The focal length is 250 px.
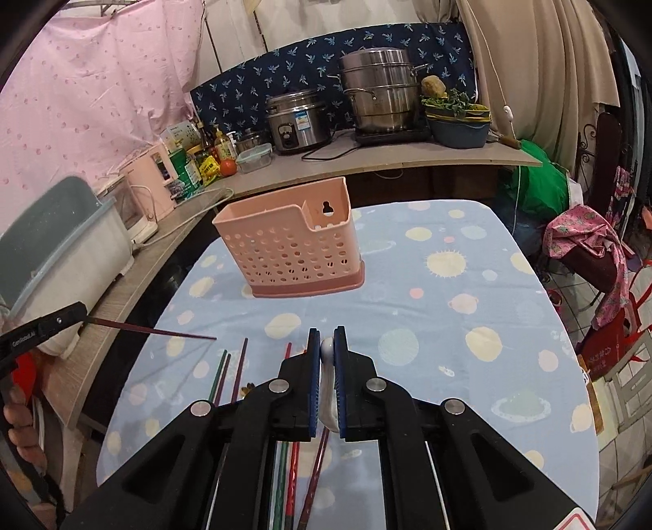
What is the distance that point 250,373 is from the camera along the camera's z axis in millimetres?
298

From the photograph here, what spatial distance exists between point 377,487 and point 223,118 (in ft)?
5.041

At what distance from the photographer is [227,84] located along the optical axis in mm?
953

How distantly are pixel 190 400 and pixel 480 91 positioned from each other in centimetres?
139.4

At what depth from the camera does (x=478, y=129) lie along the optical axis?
1.961ft

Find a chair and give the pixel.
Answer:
(589,270)

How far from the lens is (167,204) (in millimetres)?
730

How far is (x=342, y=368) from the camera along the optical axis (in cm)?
8.0

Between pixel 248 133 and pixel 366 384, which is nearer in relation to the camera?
pixel 366 384

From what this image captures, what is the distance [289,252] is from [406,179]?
615mm

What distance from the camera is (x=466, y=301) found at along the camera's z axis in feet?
0.960

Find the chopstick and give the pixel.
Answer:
[153,331]

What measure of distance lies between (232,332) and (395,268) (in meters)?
0.268

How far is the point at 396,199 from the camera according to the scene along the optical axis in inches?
32.84

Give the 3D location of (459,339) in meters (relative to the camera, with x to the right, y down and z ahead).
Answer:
(0.152, 0.076, 0.257)

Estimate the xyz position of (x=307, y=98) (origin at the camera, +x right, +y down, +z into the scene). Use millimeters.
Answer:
(-78, -690, 818)

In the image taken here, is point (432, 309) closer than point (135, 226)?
Yes

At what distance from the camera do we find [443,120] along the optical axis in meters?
0.623

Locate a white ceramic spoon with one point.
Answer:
(327, 379)

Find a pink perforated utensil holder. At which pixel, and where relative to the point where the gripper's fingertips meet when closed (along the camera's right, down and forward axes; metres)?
[291,246], offset (-0.049, -0.072, 0.197)

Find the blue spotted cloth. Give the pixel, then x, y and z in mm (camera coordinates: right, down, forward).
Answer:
[468, 294], at (189, 27, 301)

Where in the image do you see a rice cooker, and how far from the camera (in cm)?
(297, 120), 84.3 cm

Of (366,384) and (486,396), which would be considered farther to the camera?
(486,396)
